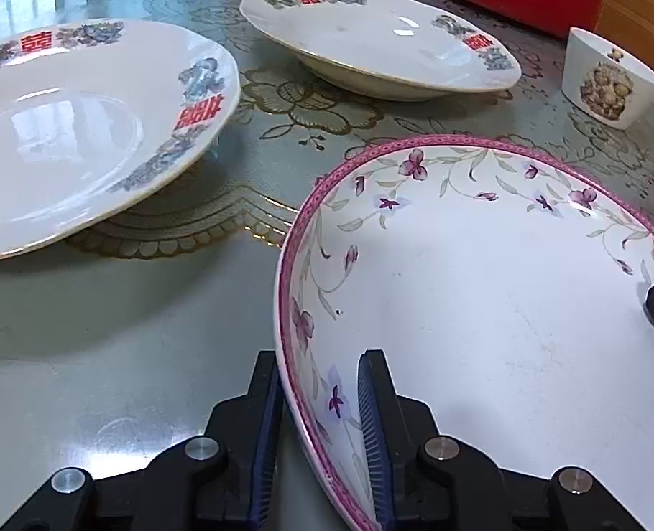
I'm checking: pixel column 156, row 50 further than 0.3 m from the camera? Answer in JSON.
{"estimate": false}
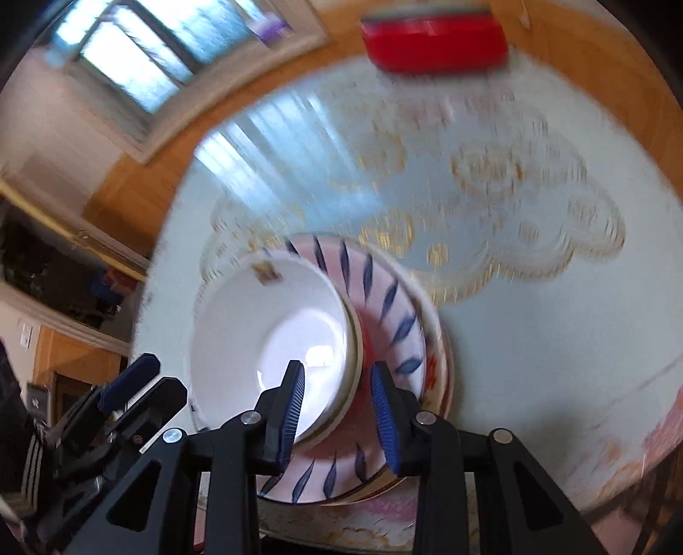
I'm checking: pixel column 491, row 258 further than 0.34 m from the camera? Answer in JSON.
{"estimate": false}
